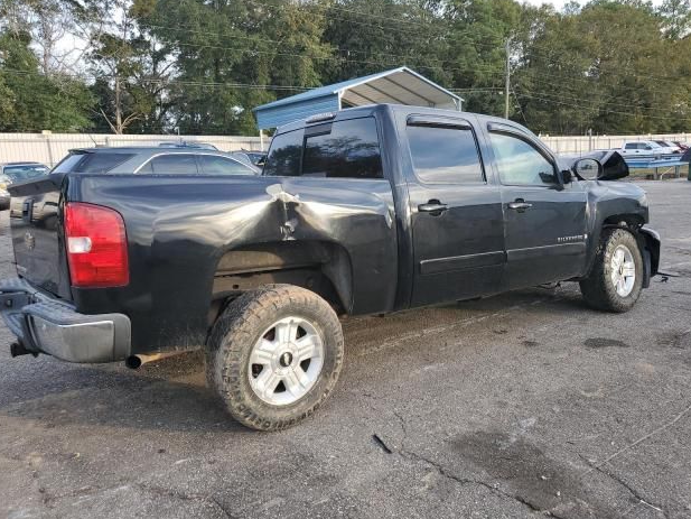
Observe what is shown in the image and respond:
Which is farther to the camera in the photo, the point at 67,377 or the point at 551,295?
the point at 551,295

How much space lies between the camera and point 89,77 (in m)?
38.9

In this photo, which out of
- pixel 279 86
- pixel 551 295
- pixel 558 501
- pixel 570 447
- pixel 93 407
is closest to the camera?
pixel 558 501

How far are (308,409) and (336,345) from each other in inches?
15.9

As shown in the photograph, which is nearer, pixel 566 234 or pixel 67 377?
pixel 67 377

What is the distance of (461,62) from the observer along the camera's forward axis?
173 feet

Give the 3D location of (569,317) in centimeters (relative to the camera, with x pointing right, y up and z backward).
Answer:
(214, -56, -524)

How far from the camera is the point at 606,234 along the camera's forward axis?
531 centimetres

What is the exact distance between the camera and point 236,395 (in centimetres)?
295

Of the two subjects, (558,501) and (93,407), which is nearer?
(558,501)

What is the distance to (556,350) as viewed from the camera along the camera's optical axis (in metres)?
4.37

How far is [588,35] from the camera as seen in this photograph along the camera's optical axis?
58852 mm

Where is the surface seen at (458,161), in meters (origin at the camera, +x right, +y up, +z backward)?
(0.85, 0.73, -4.13)

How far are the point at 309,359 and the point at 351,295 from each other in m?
0.49

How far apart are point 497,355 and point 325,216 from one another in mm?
1927

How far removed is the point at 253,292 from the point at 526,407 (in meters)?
1.81

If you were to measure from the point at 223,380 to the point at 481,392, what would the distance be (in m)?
1.69

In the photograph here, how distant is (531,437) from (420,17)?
5656cm

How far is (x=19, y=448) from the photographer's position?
301cm

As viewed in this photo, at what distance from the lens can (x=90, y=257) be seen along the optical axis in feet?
8.66

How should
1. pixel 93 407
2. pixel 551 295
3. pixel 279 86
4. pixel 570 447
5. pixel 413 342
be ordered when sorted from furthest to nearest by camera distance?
pixel 279 86 > pixel 551 295 > pixel 413 342 > pixel 93 407 > pixel 570 447

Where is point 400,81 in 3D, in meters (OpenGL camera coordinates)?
(2.18, 7.07, -21.77)

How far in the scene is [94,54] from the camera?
3949cm
